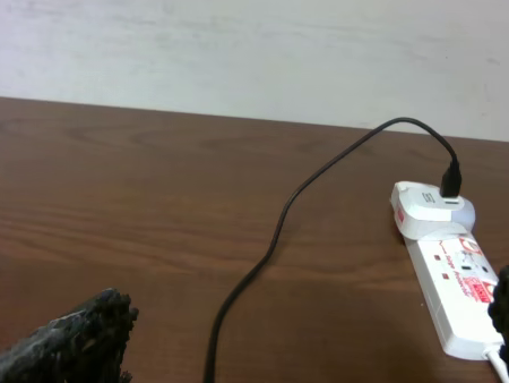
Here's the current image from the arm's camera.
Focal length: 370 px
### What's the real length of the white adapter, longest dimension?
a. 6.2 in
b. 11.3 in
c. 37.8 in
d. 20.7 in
a. 6.2 in

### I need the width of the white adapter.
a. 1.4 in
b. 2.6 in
b. 2.6 in

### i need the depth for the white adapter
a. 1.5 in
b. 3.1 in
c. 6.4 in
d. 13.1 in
d. 13.1 in

